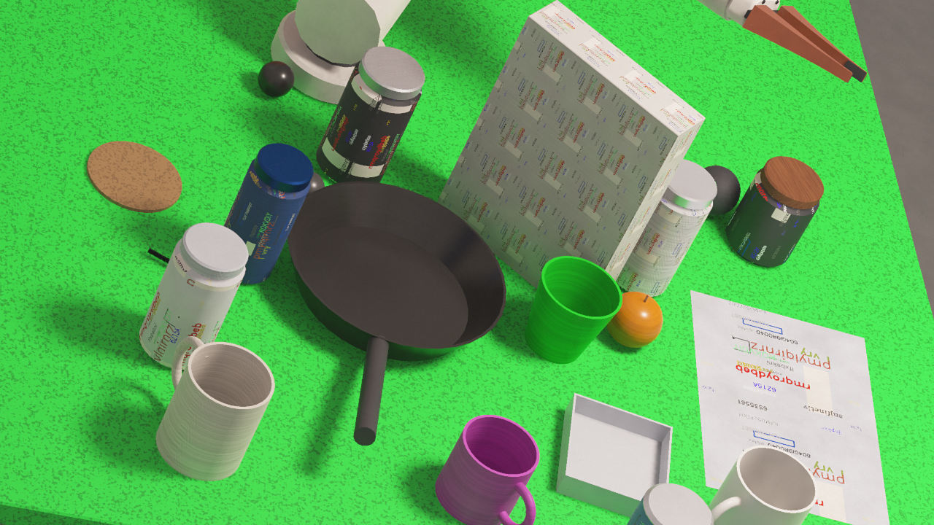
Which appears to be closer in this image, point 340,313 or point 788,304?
point 340,313

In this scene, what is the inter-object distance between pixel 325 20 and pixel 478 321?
0.39 metres

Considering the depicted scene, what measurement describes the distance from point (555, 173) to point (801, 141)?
540 mm

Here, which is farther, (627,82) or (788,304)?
(788,304)

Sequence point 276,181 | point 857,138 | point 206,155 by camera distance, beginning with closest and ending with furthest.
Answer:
point 276,181 → point 206,155 → point 857,138

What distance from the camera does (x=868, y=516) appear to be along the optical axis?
11.388 feet

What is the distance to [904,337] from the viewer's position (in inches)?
146.10

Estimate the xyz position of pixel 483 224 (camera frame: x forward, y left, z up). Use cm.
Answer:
(354.7, -1.8, 4.1)

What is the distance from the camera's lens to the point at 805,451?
3.51m

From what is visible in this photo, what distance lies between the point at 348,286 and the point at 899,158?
76.06 inches

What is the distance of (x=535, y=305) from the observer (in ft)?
11.28

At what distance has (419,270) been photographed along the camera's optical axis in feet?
11.44

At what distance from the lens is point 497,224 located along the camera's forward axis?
139.23 inches

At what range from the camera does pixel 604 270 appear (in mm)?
3467

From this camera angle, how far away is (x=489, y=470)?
3198 millimetres

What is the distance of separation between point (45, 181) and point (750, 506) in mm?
787

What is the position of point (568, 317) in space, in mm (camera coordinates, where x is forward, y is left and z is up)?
(3407, -104, -57)
